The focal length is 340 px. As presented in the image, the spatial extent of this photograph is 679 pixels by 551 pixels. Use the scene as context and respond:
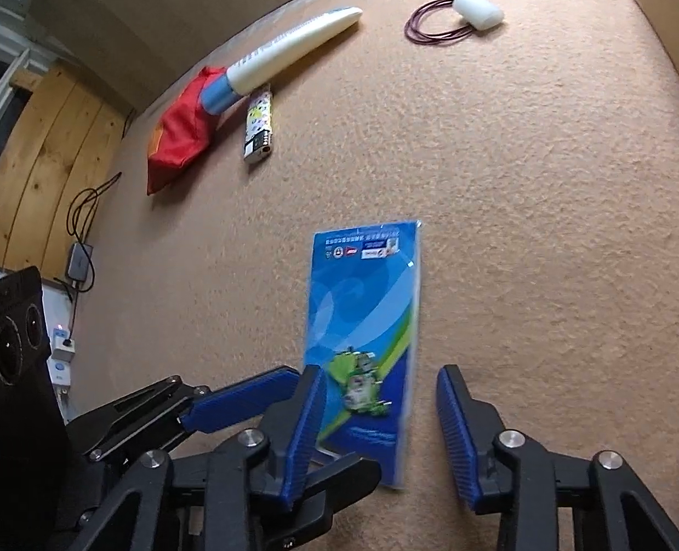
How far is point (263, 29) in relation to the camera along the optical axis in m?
0.323

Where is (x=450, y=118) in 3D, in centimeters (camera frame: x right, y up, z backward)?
(5.3, 7.8, -14.8)

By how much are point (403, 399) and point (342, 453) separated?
0.039m

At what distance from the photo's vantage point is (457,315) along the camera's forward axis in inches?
4.91

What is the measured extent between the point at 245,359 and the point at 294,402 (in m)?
0.102

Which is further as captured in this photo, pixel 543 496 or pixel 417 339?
pixel 417 339

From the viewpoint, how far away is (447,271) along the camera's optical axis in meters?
0.131

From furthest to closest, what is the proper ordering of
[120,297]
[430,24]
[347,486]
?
[120,297] → [430,24] → [347,486]

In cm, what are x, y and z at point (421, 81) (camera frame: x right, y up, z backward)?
(4.3, 11.0, -16.4)

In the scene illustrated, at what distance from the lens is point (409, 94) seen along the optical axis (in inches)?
6.57

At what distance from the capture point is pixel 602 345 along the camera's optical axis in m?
0.090

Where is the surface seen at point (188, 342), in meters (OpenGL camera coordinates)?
(-0.112, -0.048, -0.227)

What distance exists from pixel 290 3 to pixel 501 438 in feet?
1.543

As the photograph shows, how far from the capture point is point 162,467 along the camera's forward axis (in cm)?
6.6

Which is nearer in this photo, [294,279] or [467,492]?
[467,492]

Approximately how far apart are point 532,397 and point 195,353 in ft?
0.678

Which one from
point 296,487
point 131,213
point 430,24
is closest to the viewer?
point 296,487

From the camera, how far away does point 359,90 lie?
19.0cm

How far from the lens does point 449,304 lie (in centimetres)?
12.8

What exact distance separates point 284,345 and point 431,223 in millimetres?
95

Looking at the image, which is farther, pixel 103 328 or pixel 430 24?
pixel 103 328

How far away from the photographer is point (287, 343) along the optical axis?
0.171 metres

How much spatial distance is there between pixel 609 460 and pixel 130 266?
424mm
